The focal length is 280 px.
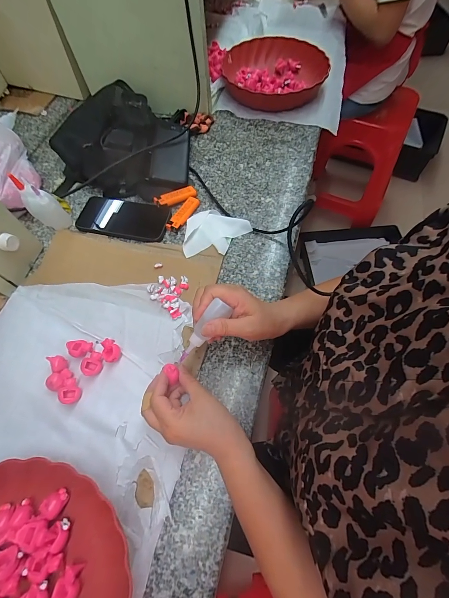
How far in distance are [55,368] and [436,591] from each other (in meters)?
0.407

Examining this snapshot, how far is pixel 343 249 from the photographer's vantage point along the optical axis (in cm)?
136.2

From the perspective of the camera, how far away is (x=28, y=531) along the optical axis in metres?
0.287

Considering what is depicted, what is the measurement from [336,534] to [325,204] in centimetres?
133.2

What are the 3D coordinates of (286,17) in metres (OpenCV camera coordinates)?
(0.196, -0.895, 0.886)

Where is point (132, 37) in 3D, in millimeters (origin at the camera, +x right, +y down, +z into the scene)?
(-183, -523, 557)

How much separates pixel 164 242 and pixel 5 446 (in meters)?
0.359

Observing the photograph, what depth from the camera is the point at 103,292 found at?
0.436 m

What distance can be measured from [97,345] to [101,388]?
0.061 metres

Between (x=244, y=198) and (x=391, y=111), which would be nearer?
(x=244, y=198)

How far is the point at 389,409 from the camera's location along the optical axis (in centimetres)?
20.0

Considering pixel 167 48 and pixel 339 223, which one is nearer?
pixel 167 48

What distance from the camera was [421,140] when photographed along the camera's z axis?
1.548 metres

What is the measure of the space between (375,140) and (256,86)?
2.309 feet

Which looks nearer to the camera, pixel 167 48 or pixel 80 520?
pixel 80 520

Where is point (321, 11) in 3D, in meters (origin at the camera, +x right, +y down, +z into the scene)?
(0.311, -0.922, 0.894)

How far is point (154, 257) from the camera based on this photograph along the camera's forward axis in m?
0.473

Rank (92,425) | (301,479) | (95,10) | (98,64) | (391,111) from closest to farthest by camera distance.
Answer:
(301,479)
(92,425)
(95,10)
(98,64)
(391,111)

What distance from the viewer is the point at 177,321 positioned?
1.345 ft

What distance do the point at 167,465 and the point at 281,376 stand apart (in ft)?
0.957

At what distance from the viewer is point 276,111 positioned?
64.3cm

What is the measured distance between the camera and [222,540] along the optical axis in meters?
0.310

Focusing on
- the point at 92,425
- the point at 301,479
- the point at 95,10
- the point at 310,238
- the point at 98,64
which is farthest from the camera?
the point at 310,238
